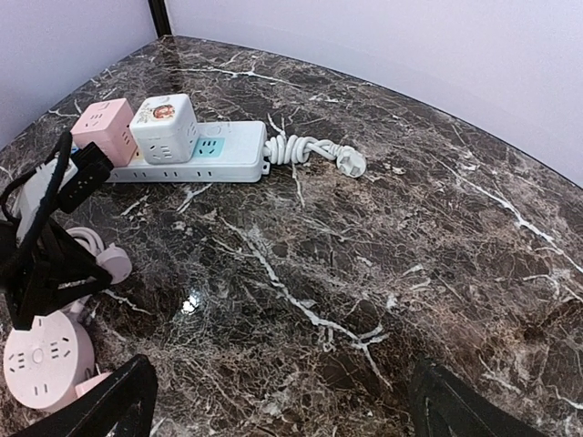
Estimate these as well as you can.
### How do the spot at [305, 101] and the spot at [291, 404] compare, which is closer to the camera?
Closer: the spot at [291, 404]

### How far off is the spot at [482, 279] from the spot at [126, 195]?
It's about 40.9cm.

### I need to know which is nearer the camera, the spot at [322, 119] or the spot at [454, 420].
The spot at [454, 420] is closer.

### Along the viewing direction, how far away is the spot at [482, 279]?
About 26.7cm from the camera.

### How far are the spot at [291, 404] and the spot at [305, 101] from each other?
Best guess: 39.0cm.

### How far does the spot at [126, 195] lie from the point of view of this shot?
Estimated at 34.7cm.

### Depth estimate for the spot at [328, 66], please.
I'd say 52.4cm.

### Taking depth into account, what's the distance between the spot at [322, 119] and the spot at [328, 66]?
18.6cm

